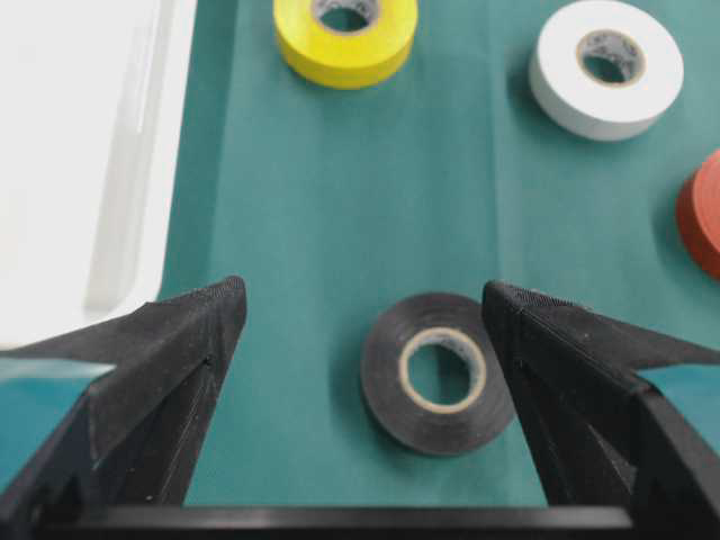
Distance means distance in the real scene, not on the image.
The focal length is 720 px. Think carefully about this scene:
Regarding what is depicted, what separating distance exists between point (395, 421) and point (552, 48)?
0.206m

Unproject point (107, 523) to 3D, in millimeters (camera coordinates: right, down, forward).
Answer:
(-27, 29, 80)

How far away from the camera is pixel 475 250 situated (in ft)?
1.122

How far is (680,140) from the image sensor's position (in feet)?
1.222

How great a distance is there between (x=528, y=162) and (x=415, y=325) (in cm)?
11.3

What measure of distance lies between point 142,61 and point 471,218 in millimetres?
187

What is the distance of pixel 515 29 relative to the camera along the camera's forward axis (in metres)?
0.392

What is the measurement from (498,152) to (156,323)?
0.892 ft

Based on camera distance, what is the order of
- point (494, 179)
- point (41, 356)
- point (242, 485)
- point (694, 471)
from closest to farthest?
1. point (694, 471)
2. point (41, 356)
3. point (242, 485)
4. point (494, 179)

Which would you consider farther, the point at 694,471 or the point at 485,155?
the point at 485,155

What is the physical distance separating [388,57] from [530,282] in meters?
0.131

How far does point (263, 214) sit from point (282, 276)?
0.108ft

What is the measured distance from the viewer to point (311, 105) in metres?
0.366

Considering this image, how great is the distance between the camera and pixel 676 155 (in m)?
0.369

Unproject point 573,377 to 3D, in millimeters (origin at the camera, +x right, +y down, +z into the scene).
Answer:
(38, 19, 120)

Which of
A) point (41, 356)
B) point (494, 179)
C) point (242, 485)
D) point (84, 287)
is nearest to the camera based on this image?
point (41, 356)

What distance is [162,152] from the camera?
0.306 m

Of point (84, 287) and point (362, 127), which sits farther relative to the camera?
point (362, 127)

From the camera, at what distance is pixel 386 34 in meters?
0.361

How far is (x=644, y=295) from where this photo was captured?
339 millimetres

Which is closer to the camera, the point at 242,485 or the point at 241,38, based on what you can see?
the point at 242,485

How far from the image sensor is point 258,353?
31.7 centimetres

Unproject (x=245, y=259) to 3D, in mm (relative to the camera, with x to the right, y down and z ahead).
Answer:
(-47, -3, 333)
